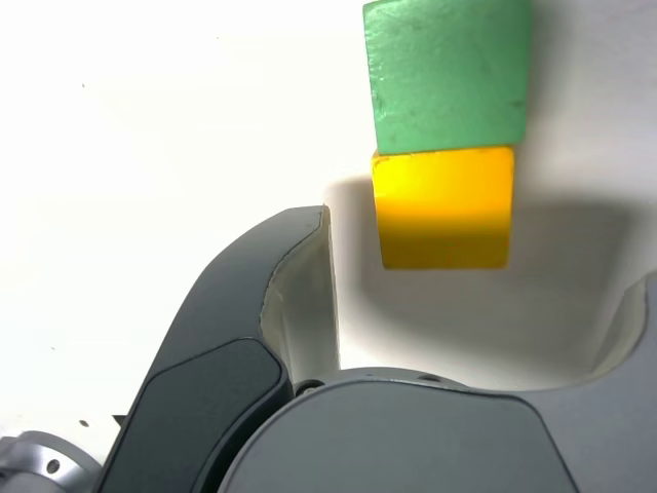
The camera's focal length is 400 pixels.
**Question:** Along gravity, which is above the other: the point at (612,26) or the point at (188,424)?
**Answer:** the point at (188,424)

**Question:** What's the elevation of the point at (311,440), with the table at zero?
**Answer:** 12.5cm

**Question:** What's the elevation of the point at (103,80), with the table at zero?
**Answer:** 0.0cm

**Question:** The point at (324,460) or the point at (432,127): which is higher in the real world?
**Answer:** the point at (324,460)

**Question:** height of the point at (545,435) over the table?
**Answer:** 11.9cm

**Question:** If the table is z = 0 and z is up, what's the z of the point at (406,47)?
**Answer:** 3.8cm

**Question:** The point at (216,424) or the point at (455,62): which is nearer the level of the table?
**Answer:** the point at (455,62)

